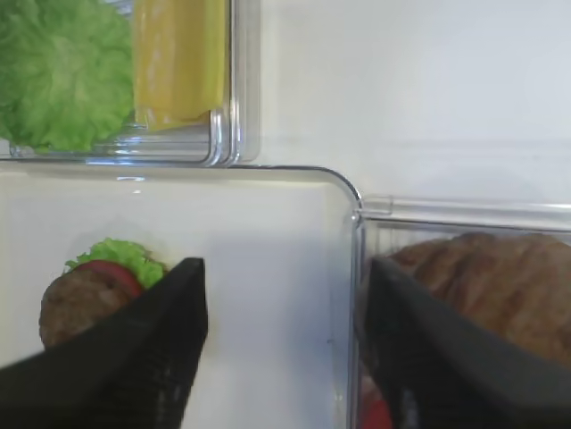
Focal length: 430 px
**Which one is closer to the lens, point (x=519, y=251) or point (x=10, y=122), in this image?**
point (x=519, y=251)

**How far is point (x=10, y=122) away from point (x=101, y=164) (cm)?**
6.8

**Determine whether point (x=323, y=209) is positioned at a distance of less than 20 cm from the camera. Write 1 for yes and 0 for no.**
0

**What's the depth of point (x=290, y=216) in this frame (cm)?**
30.4

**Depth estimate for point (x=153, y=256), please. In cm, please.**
34.8

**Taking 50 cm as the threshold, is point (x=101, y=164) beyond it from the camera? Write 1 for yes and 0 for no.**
0

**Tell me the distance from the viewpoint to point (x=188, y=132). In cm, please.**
30.7

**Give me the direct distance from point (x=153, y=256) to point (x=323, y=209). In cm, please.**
14.6

